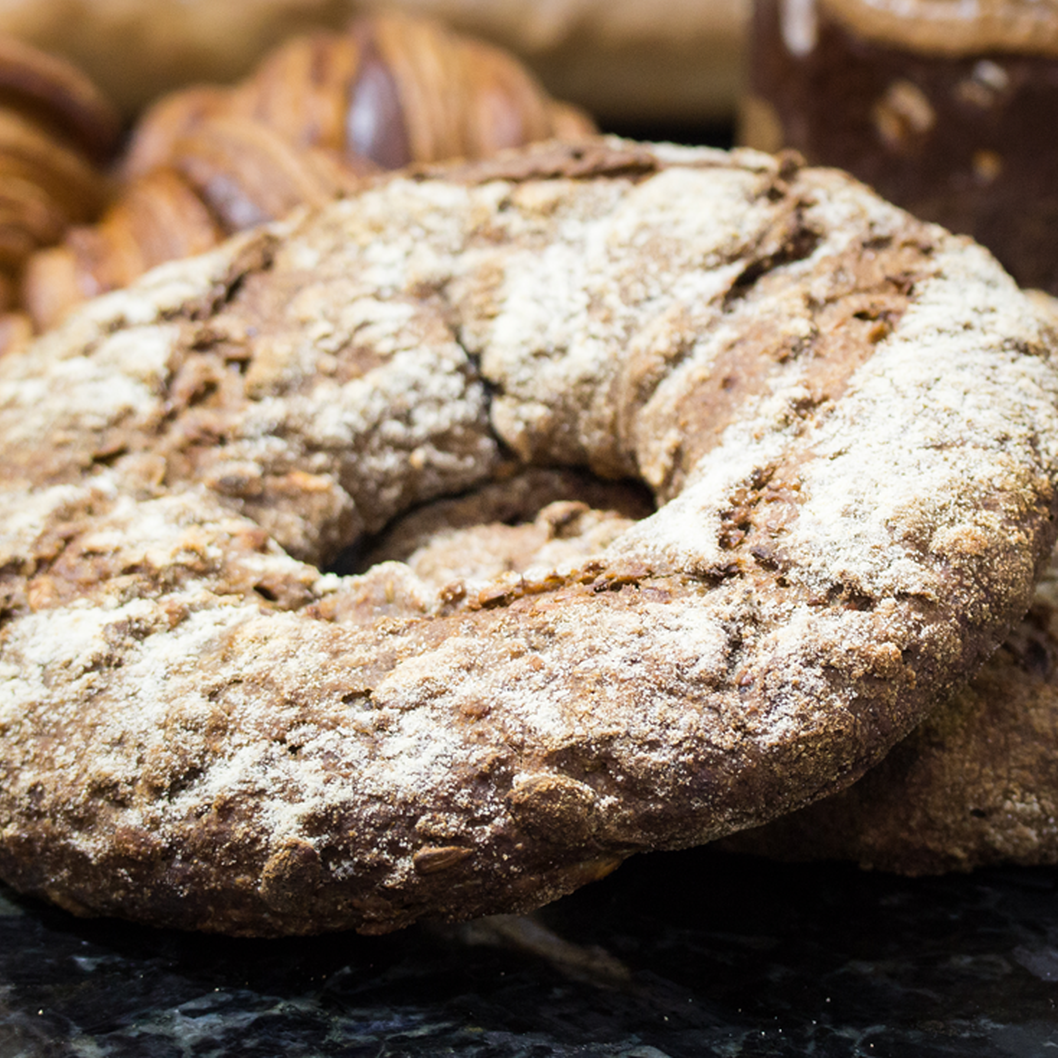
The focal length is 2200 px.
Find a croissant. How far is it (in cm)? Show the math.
Position in the image: (297, 146)
Edge pixels: (26, 270), (509, 58)
Apparent size = sqrt((509 - 26)**2 + (270 - 58)**2) = 527 px
Real size ~ 13.0 cm
Depth = focal length * real size / apparent size = 2200 * 13.0 / 527 = 54.3 cm
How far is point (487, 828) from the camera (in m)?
0.337
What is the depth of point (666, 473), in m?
0.374
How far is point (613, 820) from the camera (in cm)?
33.6
